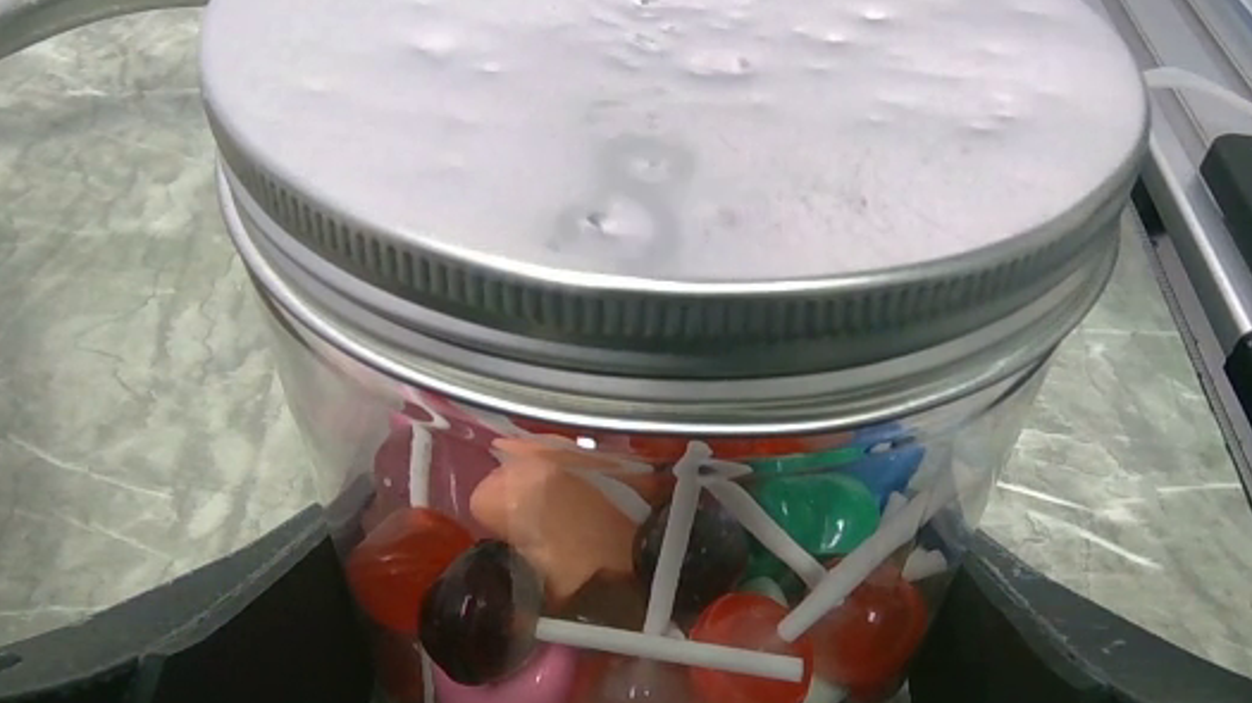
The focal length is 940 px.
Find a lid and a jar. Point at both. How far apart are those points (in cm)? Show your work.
Lid: pixel (616, 122), depth: about 6.8 cm
Jar: pixel (668, 206), depth: about 6.1 cm
Difference across the image: about 0.9 cm
Depth difference = 6.8 - 6.1 = 0.7 cm
Straight-line distance = sqrt(difference across the image^2 + depth difference^2) = sqrt(0.9^2 + 0.7^2) = 1.1 cm
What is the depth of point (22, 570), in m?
0.152
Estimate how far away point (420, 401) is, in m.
0.067
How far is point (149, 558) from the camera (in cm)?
15.5
